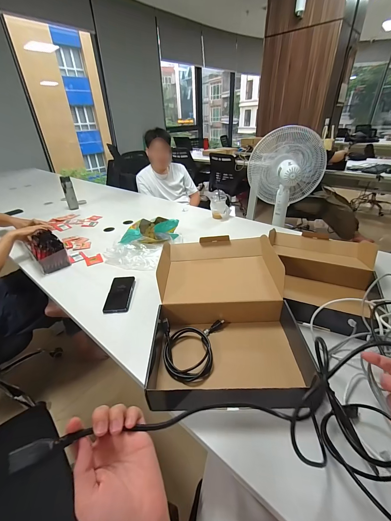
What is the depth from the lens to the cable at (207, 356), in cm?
57.5
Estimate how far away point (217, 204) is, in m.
1.290
